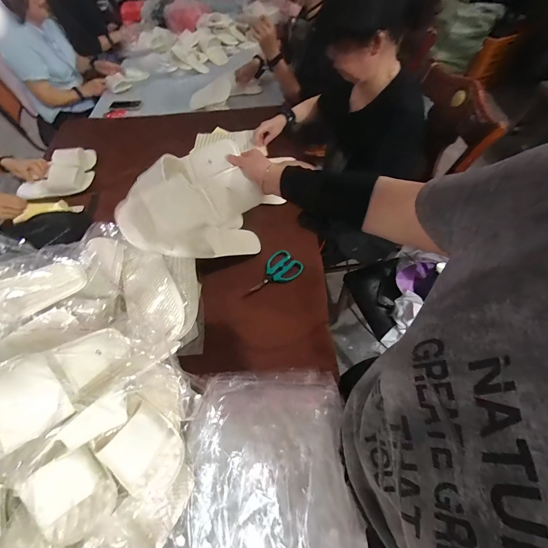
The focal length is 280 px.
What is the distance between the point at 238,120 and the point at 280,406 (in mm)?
1106

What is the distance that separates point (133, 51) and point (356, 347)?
2257 mm

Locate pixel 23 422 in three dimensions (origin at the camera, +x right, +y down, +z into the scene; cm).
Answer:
(-30.6, 18.1, 34.2)

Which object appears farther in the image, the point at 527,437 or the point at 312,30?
the point at 312,30

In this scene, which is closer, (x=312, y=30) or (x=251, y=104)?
(x=312, y=30)

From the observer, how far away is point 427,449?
0.777 feet

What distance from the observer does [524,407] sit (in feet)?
0.588

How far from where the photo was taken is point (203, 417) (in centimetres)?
48.6

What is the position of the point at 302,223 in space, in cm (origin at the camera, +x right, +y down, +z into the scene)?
(5.6, -9.9, 54.5)

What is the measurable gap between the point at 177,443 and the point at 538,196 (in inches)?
22.18

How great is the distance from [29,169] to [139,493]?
1.053 m

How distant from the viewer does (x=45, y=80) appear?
148.0 cm

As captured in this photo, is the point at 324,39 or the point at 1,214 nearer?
the point at 324,39

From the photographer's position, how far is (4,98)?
166.4 centimetres

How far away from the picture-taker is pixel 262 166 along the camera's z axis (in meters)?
0.524

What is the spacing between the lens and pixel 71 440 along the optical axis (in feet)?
1.209

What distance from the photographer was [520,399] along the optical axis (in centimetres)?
18.3

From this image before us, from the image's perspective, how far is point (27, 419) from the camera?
0.344 meters

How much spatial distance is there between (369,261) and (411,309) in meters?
0.226

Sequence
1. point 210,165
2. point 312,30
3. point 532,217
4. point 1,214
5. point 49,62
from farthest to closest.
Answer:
1. point 49,62
2. point 1,214
3. point 312,30
4. point 210,165
5. point 532,217

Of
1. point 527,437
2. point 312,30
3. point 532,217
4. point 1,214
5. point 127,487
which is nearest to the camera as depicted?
point 527,437

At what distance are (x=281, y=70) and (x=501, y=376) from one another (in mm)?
1378

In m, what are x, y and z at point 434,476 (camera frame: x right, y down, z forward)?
(0.129, 0.163, 0.225)
